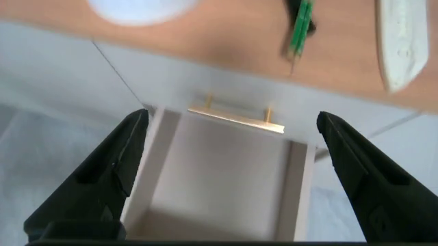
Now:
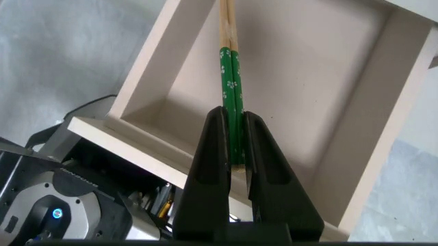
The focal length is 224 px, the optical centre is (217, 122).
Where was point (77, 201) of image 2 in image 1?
out of view
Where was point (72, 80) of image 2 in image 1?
hidden
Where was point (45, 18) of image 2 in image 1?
[35, 142]
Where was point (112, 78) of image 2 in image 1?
hidden
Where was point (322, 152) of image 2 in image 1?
[275, 228]
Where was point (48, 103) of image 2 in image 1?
hidden
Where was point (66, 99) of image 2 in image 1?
hidden
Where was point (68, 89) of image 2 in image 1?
hidden
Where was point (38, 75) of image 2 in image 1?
[27, 193]
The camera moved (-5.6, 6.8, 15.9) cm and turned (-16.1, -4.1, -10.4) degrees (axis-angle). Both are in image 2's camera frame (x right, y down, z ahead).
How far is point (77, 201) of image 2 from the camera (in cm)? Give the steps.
Match in image 1: out of view, so can't triangulate
Depth ≈ 37.7 cm
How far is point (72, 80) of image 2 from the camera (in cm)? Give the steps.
Match in image 1: hidden, so can't triangulate
Depth ≈ 86.8 cm
